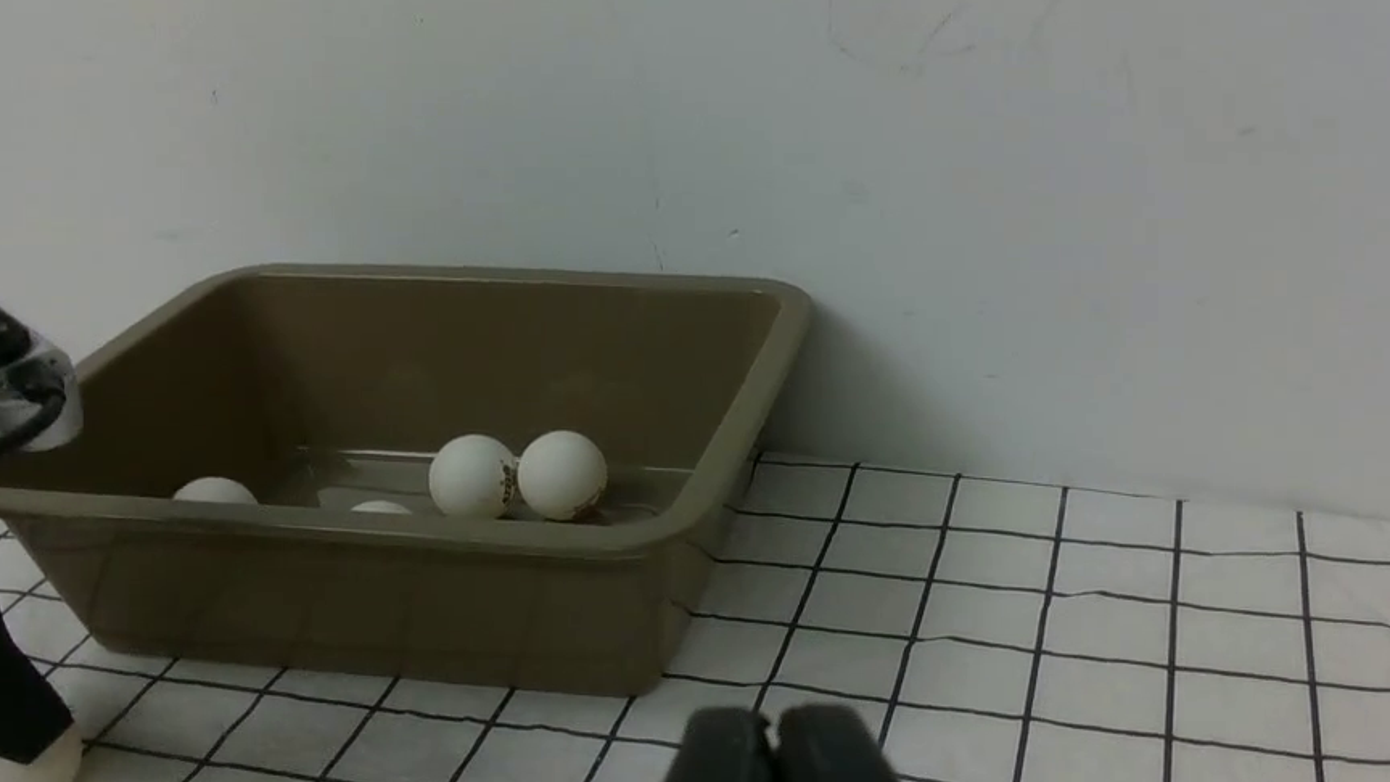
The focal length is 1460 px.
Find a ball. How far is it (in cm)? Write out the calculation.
Position in the image: (562, 470)
Edges: (523, 498), (599, 452)
Apparent size = sqrt((599 - 523)^2 + (498 - 452)^2) = 89 px
Actual size ≈ 3.9 cm
Distance = focal length * actual size / apparent size = 1460 * 3.9 / 89 = 64.0 cm
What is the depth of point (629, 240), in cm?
68.0
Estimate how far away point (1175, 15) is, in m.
0.544
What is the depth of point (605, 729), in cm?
53.4
